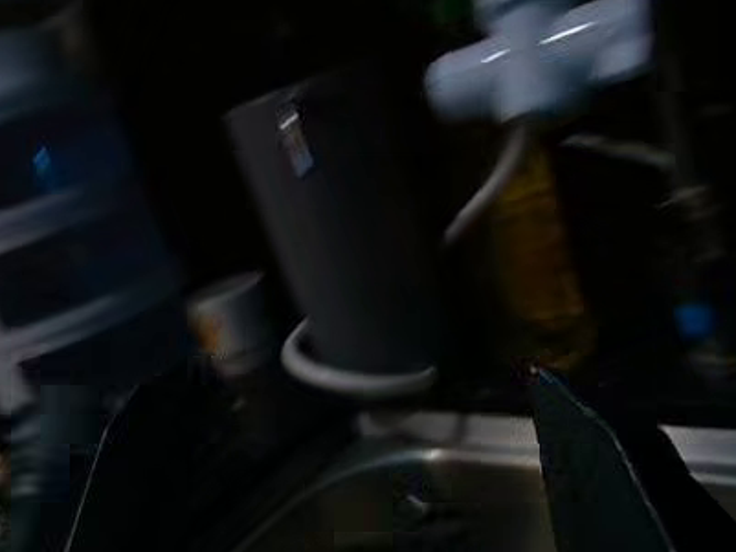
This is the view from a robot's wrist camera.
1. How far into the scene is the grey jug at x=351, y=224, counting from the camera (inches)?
19.9 in
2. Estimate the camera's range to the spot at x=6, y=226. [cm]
61.4 cm
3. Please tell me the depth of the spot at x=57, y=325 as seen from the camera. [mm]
621 mm
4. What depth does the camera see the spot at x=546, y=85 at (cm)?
29.0 cm
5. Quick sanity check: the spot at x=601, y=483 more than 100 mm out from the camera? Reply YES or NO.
NO
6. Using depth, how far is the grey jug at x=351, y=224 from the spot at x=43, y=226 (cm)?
29.5 cm
